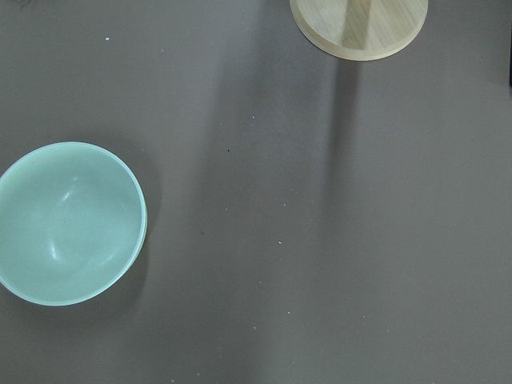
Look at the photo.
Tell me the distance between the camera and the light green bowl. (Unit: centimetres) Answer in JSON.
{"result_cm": 35.5}
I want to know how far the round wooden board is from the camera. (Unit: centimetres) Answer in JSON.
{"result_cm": 39.5}
